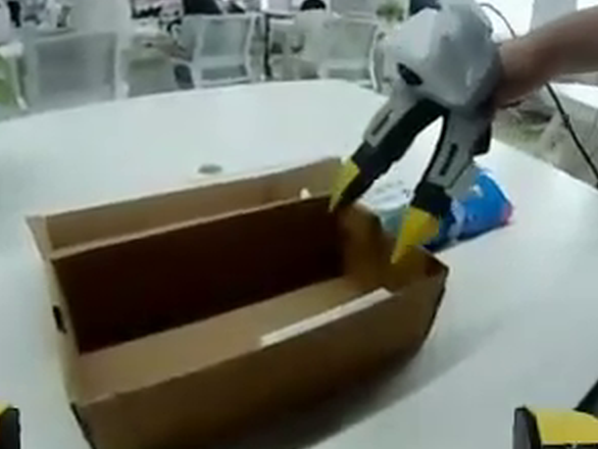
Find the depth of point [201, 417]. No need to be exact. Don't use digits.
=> twenty-six centimetres
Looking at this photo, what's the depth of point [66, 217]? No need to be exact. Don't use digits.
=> forty-four centimetres
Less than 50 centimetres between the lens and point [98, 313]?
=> yes
